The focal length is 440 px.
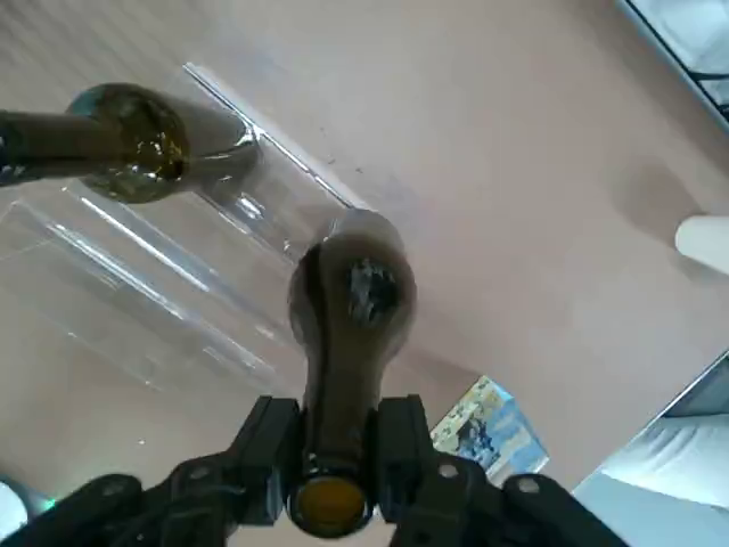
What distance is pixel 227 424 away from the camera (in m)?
0.585

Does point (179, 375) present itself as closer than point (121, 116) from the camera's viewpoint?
No

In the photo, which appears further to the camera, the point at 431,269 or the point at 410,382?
the point at 410,382

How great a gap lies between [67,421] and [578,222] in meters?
0.698

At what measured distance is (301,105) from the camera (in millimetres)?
483

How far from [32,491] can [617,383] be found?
817 mm

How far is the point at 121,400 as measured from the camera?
1.849ft

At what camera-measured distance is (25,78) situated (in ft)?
1.492

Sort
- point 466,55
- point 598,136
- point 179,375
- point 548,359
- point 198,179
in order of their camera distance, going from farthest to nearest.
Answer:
point 548,359 → point 179,375 → point 598,136 → point 466,55 → point 198,179

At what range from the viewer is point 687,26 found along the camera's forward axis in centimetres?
49.4

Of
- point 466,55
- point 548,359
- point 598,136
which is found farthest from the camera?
point 548,359

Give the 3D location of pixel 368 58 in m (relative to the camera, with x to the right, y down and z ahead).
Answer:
(0.000, -0.239, 0.476)

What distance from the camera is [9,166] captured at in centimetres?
16.2

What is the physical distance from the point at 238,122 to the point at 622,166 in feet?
1.479

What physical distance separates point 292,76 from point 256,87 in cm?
4.0

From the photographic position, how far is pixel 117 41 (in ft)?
1.484

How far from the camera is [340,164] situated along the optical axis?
1.655 ft

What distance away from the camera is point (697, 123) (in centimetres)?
52.4

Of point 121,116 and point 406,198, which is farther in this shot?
point 406,198

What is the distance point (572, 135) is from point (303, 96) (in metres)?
0.315

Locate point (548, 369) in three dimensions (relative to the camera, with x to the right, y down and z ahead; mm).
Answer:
(247, 125, 600)

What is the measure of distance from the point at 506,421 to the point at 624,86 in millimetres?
414

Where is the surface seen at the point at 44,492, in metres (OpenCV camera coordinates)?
(-0.438, 0.291, 0.593)
